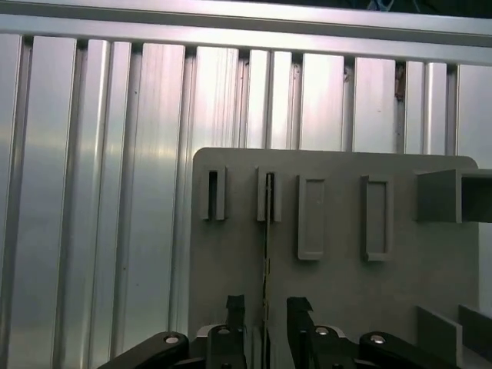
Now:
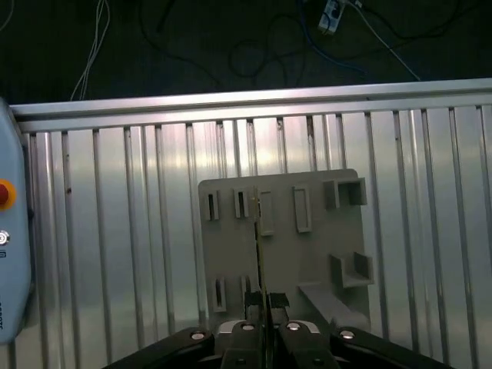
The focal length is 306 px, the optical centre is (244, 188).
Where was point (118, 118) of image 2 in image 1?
[70, 23]
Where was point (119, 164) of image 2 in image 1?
[61, 103]
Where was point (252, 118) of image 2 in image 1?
[302, 53]
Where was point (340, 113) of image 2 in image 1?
[456, 63]
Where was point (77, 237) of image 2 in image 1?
out of view
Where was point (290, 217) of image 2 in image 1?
[352, 233]
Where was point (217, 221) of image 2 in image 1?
[220, 224]
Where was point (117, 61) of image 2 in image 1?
hidden
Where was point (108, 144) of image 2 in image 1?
[46, 66]
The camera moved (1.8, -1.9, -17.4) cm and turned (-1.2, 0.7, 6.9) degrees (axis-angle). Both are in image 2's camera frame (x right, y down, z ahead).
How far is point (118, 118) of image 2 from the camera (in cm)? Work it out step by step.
In image 1: (70, 23)
Lens distortion: small
With the camera's turn undone = (70, 23) rotated by (1.2, -0.7, -6.9) degrees = (44, 36)
Disparity in y = 36 - 118 = -82 px
Pixels from centre = 36 - 188 = -152 px
Depth = (focal length * move down - pixels from centre * move ahead) / disparity = (306 * (-1.9) - (-152) * (-17.4)) / (-82) = (-581.4 - 2644.8) / (-82) = -3226.2 / (-82) = 39.3 cm
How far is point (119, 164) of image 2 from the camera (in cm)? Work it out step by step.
In image 1: (61, 103)
Lens distortion: small
With the camera's turn undone = (61, 103) rotated by (1.2, -0.7, -6.9) degrees = (45, 119)
Disparity in x = 45 - 119 = -74 px
Pixels from centre = 45 - 244 = -199 px
Depth = (focal length * move right - pixels from centre * move ahead) / disparity = (306 * 1.8 - (-199) * (-17.4)) / (-74) = (550.8 - 3462.6) / (-74) = -2911.8 / (-74) = 39.3 cm
